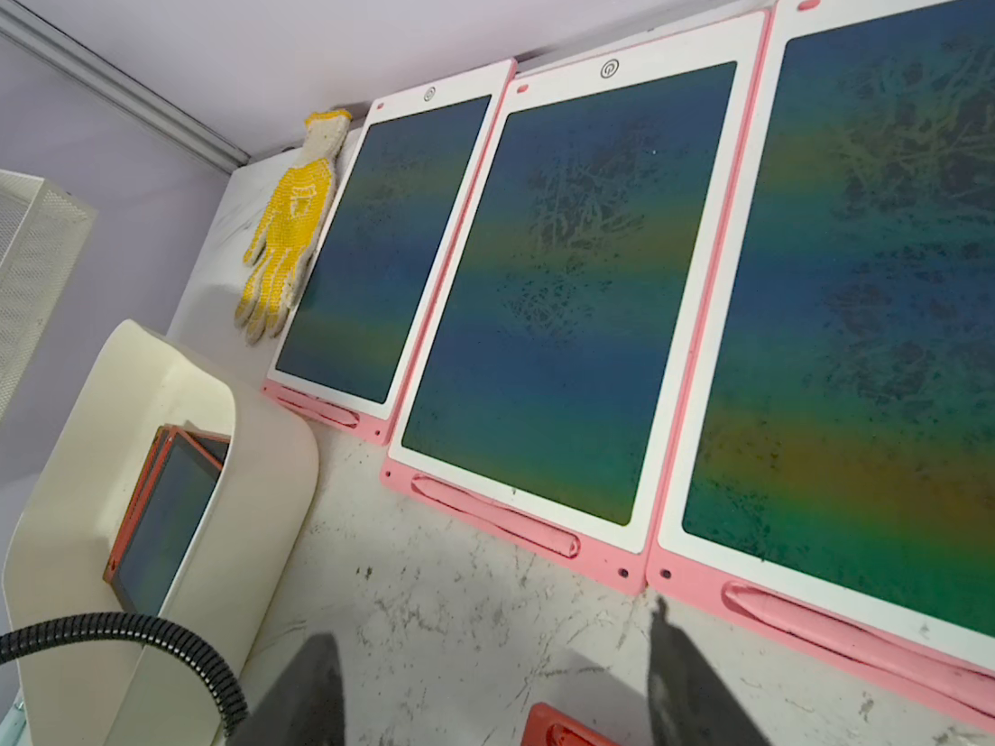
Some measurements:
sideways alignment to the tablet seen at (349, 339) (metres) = 0.110 left
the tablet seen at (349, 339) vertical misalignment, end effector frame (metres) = 0.137 down
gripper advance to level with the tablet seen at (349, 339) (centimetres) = 35.4
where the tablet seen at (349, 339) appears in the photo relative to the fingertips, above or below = above
